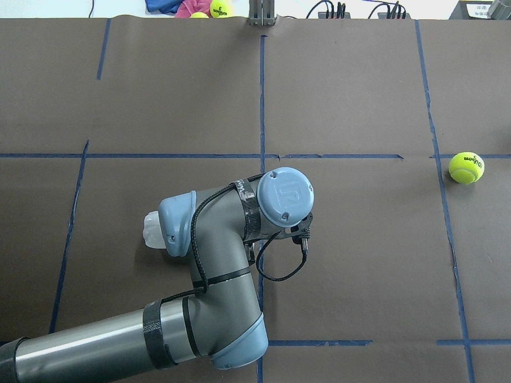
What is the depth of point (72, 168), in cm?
88.6
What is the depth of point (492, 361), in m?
0.751
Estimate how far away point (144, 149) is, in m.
0.900
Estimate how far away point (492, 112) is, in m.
0.940
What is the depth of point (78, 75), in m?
0.975
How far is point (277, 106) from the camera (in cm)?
94.3
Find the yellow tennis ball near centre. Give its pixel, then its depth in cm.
(467, 168), 82.5 cm
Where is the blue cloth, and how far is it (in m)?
(169, 6), 1.171 m
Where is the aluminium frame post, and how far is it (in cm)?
(261, 12), 99.0 cm
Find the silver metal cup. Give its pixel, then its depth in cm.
(499, 9), 107.9 cm
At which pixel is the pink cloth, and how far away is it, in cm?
(187, 8), 115.9 cm
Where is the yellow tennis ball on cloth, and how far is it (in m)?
(218, 8), 1.121 m
